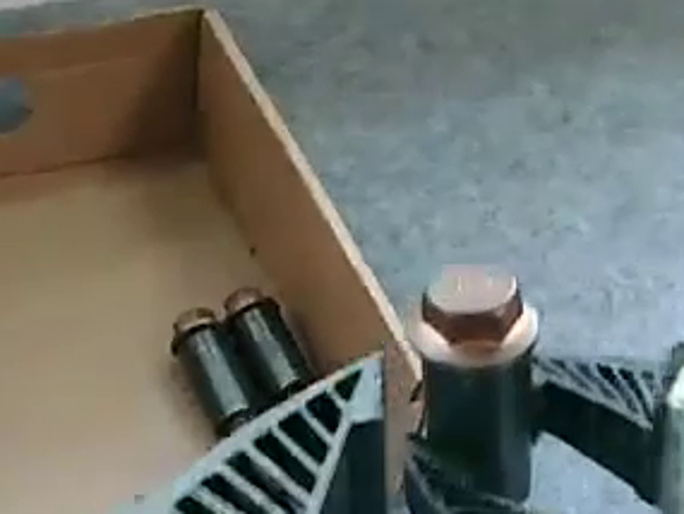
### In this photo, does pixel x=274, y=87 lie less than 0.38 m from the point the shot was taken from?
nope

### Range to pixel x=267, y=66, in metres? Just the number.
0.502

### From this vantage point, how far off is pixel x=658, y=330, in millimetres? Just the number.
414

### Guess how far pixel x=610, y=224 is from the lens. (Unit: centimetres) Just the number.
45.4

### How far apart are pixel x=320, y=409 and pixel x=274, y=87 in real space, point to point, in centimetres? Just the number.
38.0

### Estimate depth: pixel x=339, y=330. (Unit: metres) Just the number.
0.344

